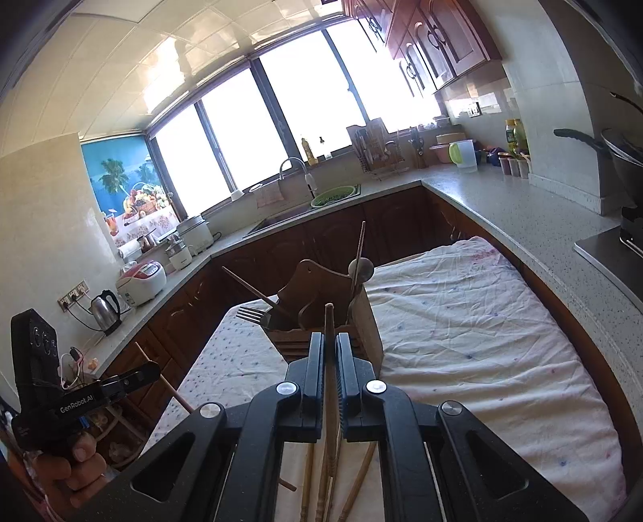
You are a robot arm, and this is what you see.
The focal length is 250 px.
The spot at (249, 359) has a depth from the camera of 20 in.
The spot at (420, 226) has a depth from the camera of 51 in.
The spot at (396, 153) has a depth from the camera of 57 in.
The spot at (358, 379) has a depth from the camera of 3 in.
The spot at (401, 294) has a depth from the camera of 20 in.
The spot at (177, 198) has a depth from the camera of 84 in.
